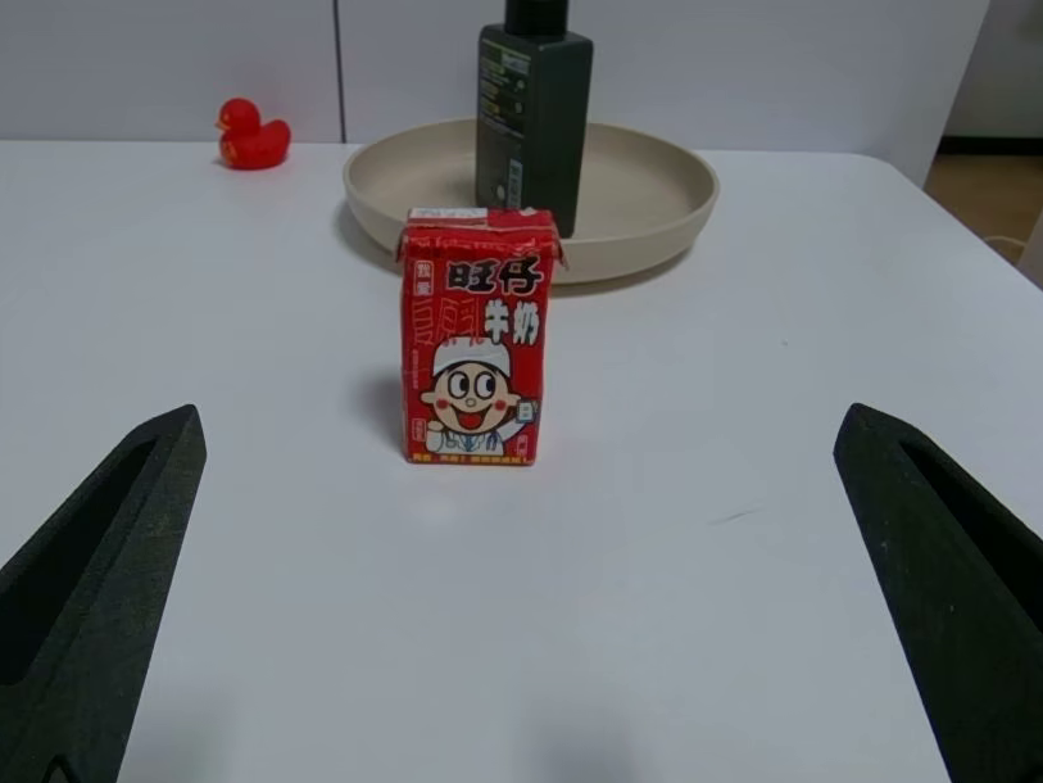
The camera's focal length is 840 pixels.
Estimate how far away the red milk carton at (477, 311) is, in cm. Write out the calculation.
Real size ≈ 9.2 cm
Opposite edges: (475, 464), (479, 209)
Size in pixels = √((479 − 475)² + (464 − 209)²) = 255 px
Distance from the camera = focal length × real size ÷ size in pixels = 840 × 9.2 ÷ 255 = 30.3 cm
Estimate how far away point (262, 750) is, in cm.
22.1
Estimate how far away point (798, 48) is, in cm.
58.2
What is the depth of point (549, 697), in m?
0.236
